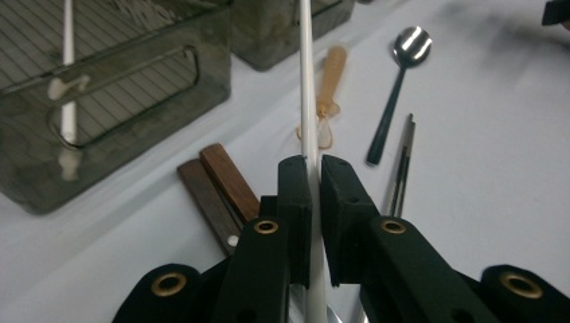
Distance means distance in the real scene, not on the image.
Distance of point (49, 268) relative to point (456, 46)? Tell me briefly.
They're about 0.406 m apart.
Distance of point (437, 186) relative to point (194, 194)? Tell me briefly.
They're about 0.167 m apart.
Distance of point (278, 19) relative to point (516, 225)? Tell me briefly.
They're about 0.227 m apart.
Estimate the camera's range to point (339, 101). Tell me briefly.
Close to 0.249 m.
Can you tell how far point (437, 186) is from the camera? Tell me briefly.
Maybe 0.208 m.
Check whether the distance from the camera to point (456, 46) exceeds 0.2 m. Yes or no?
Yes
